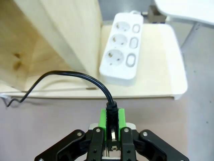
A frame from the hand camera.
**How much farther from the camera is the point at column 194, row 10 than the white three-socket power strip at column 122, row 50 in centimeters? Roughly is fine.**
Relative to the camera, the point at column 194, row 10 is deeper than the white three-socket power strip at column 122, row 50 by 15 centimetres.

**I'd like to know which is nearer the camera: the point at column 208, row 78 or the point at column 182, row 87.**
Between the point at column 182, row 87 and the point at column 208, row 78, the nearer to the camera turns out to be the point at column 182, row 87.

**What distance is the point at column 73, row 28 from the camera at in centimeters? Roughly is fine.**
From the lens, the point at column 73, row 28 is about 12 centimetres away.

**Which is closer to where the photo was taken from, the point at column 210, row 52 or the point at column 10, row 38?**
Between the point at column 10, row 38 and the point at column 210, row 52, the nearer to the camera turns out to be the point at column 10, row 38.

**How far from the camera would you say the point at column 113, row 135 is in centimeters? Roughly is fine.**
Measured from the camera, the point at column 113, row 135 is 12 centimetres away.

